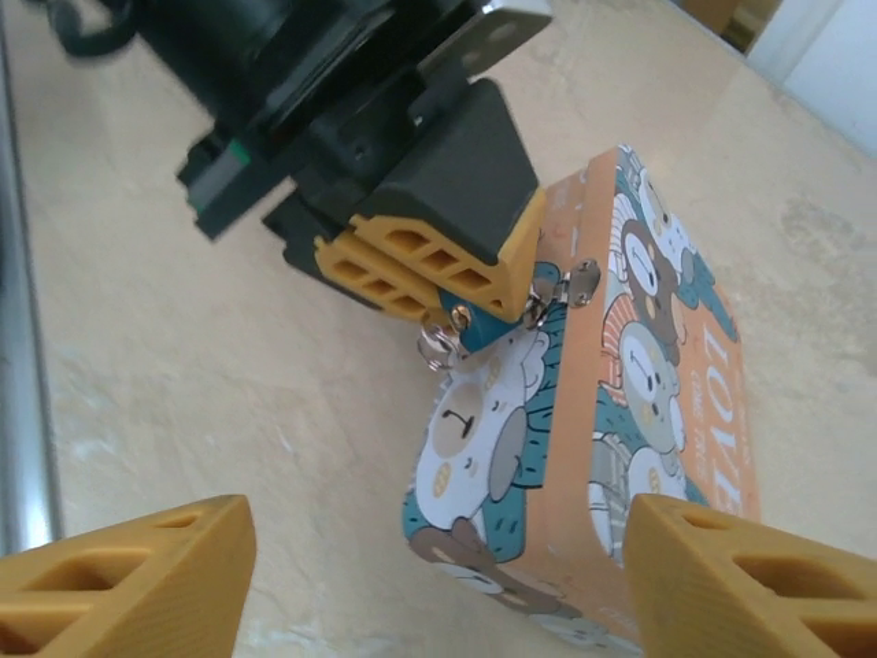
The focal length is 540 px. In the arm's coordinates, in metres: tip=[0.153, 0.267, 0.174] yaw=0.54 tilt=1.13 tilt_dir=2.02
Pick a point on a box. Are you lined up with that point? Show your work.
Box: pixel (617, 411)
Where the gripper would land if lowered straight down: (364, 645)
Offset right in the image ≈ 0.057 m
Offset up in the image ≈ 0.045 m
Image right, in the arm's axes = (cos(yaw), sin(yaw)) = (cos(0.54), sin(0.54)) = (0.858, 0.514)
Image up, in the arm's axes = (-sin(yaw), cos(yaw)) = (-0.514, 0.858)
Move = offset right × image right + offset up × image up = 0.057 × (0.858, 0.514) + 0.045 × (-0.514, 0.858) = (0.026, 0.068) m
Target = tip + move = (0.153, 0.267) + (0.026, 0.068) = (0.179, 0.335) m
Distance to move = √(0.026² + 0.068²) = 0.073 m
Lined up (within 0.02 m)? 0.073 ≥ 0.02, so no
